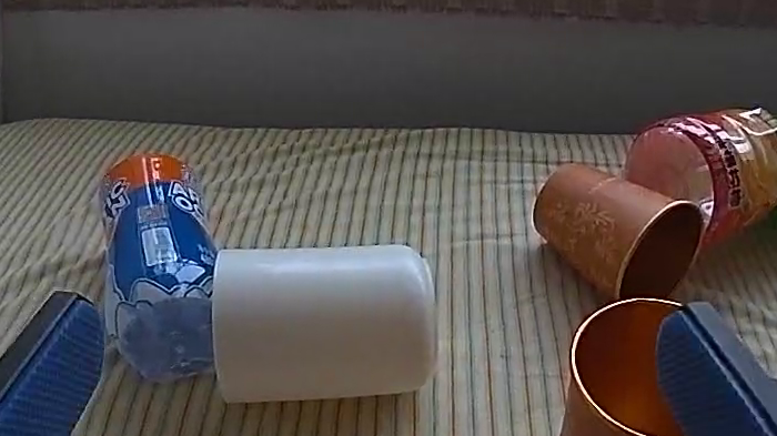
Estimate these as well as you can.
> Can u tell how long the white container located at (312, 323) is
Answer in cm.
9.3
